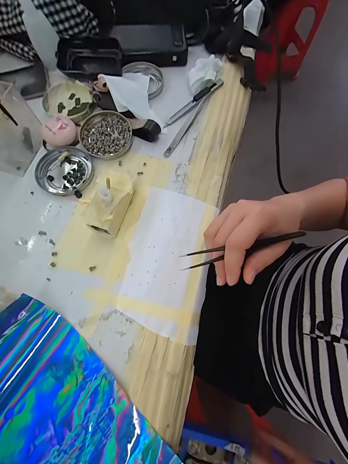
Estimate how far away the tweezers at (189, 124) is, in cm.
29.9
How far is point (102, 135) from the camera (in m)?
0.28
